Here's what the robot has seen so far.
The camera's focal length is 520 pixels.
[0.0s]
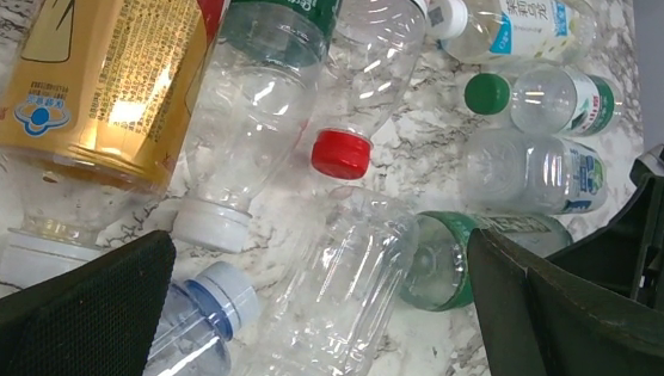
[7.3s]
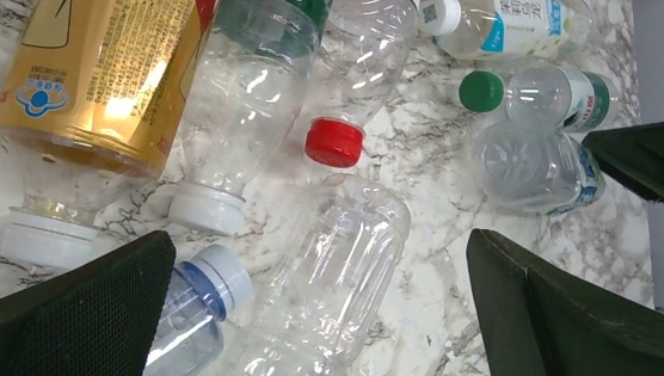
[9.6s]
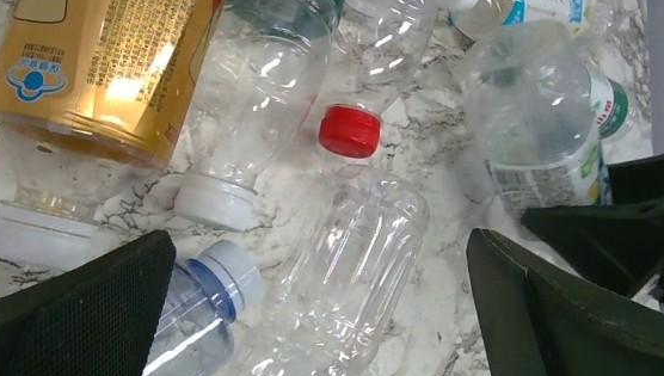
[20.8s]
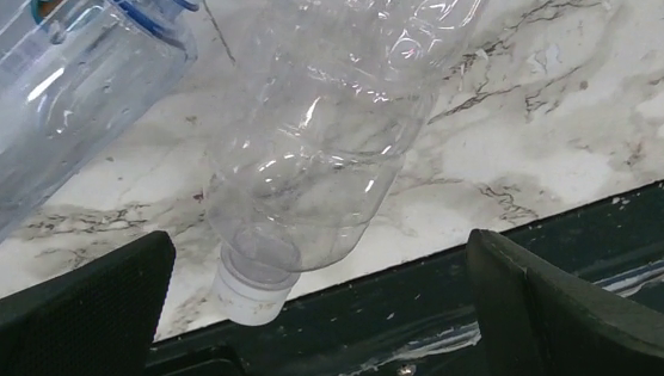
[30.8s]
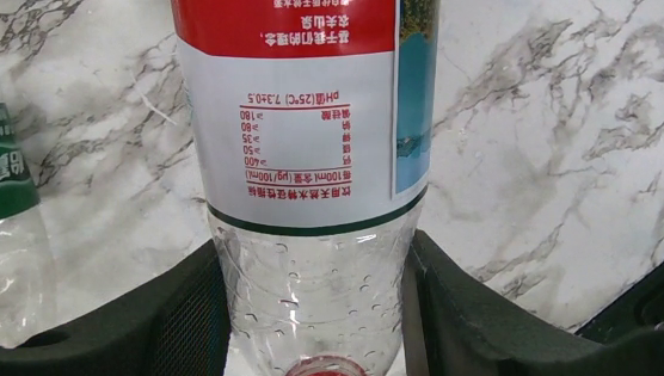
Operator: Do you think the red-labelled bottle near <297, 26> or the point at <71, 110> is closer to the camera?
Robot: the red-labelled bottle near <297, 26>
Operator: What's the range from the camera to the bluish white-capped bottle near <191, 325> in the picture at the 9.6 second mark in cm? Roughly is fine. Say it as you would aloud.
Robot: twenty centimetres
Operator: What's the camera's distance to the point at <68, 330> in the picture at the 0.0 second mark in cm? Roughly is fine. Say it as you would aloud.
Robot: nine centimetres
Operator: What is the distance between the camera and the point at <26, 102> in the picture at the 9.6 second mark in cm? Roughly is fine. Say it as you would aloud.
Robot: sixteen centimetres
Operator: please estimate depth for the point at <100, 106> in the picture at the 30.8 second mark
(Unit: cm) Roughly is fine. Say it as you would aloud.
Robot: thirty centimetres
